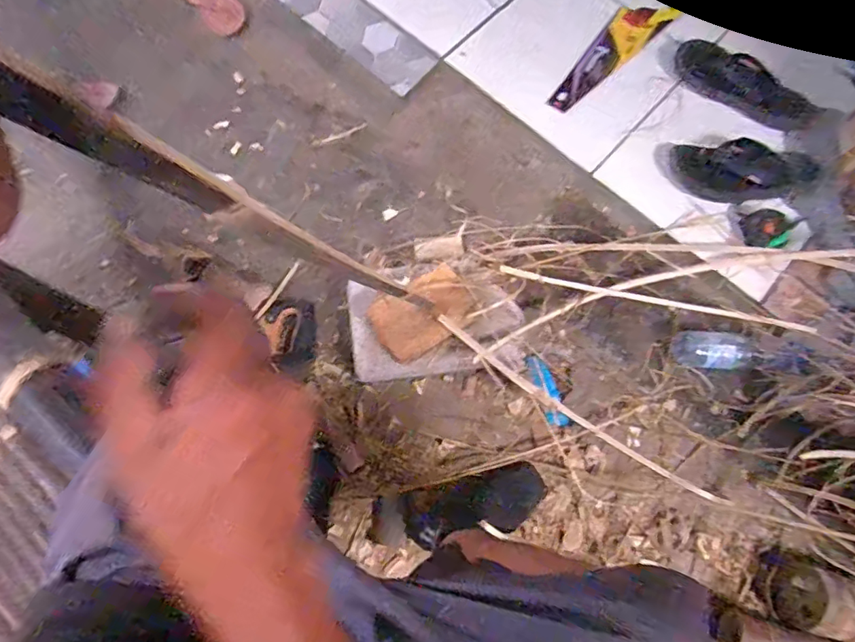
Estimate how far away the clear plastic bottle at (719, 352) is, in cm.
99.6
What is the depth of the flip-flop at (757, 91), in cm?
110.2
